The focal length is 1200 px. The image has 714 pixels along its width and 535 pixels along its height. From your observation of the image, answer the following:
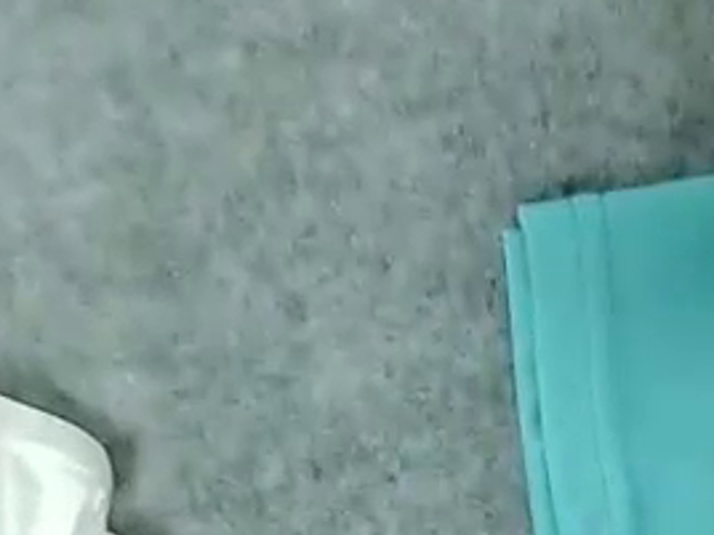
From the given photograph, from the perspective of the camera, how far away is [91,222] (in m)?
0.305

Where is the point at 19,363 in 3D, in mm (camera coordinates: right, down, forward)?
(-82, 24, 303)

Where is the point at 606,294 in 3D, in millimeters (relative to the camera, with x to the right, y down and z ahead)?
(57, 6, 271)

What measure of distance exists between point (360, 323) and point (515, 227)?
4.3 cm

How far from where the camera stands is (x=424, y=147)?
0.958ft

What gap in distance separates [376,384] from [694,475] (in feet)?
0.251

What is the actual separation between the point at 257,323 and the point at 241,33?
0.072 metres

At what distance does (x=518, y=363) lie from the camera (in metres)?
0.276

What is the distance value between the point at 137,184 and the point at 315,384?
6.7cm

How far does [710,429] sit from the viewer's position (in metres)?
0.262

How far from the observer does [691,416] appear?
0.864 ft

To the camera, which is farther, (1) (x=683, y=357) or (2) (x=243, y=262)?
(2) (x=243, y=262)

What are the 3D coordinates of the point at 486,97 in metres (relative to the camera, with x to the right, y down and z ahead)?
(0.031, -0.041, 0.291)

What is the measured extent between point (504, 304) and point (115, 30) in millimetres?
119

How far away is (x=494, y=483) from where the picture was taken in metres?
0.274

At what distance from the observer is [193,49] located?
0.308m

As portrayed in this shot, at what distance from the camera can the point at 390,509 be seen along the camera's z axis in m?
0.277

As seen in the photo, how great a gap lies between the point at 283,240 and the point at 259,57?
0.046m

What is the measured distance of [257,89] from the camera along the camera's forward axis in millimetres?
303
